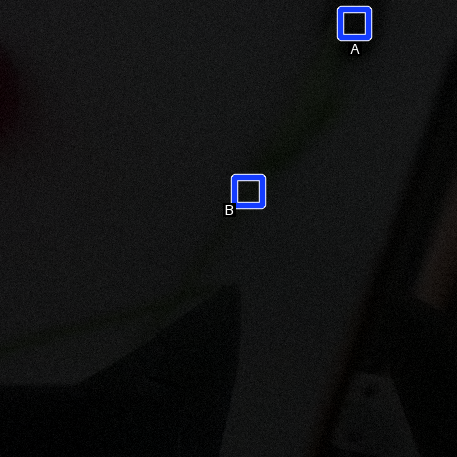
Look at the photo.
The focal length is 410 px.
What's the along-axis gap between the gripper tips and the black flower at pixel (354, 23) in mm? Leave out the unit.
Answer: 154
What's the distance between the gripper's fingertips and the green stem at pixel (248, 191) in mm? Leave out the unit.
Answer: 135
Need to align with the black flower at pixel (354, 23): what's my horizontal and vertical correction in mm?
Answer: right 32, then up 84
